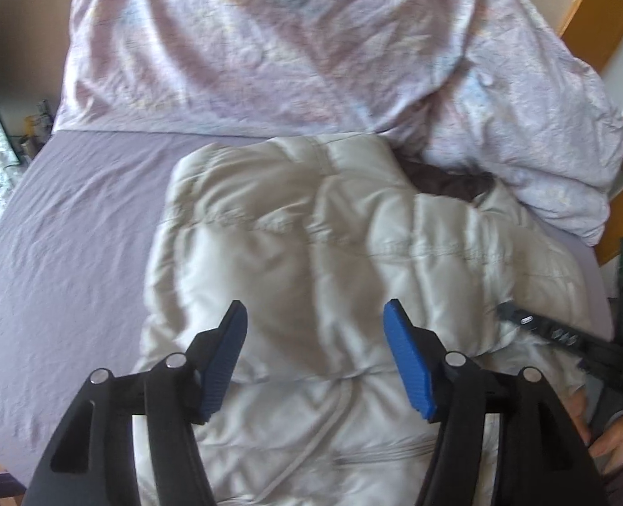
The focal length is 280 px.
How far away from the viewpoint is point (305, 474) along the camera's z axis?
144 millimetres

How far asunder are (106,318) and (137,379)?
0.183 metres

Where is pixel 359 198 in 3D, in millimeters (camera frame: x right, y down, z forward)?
(41, -46, 232)

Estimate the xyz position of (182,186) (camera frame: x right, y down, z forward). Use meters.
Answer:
(-0.100, -0.051, 0.196)

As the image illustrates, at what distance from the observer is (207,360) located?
77mm

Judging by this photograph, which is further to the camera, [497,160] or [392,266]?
[497,160]

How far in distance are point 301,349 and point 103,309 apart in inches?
7.32

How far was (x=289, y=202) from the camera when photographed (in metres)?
0.211

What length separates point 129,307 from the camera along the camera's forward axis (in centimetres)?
20.7

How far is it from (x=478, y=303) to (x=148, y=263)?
0.303 meters

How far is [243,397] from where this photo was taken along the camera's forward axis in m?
0.170

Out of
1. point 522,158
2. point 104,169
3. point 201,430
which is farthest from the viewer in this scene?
point 522,158

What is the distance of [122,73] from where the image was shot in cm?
25.4

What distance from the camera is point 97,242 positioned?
0.730ft

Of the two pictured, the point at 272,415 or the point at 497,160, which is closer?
the point at 272,415

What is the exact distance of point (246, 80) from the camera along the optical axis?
0.942 ft

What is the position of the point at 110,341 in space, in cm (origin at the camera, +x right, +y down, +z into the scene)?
(-17.5, 8.0, 18.9)

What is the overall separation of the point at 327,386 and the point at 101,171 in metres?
0.336

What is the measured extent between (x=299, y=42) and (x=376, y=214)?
0.706ft

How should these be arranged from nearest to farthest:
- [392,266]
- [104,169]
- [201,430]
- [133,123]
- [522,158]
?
[201,430]
[392,266]
[104,169]
[133,123]
[522,158]

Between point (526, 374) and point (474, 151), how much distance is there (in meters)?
0.384

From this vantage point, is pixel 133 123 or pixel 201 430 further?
pixel 133 123

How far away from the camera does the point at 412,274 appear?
0.208 m
